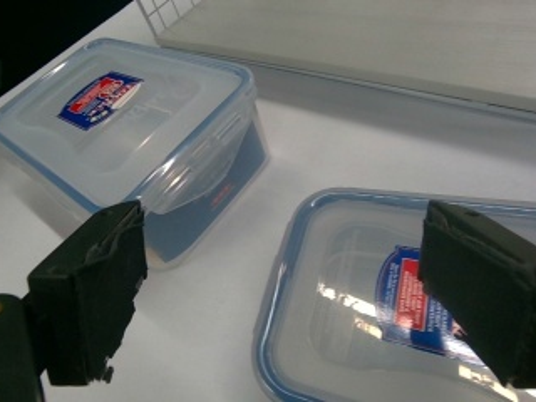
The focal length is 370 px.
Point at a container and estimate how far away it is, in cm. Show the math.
Location: (131, 126)
Endpoints: (69, 208), (199, 57)
Size in the image = √((199 - 69)² + (208 - 57)²) = 199 px
True size ≈ 12.3 cm
Depth = focal length · true size / size in the image = 370 · 12.3 / 199 = 22.9 cm
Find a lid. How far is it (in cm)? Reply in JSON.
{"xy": [340, 352], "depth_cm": 12.4}
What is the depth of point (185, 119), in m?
0.204
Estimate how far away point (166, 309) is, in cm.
21.3
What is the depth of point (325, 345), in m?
0.127
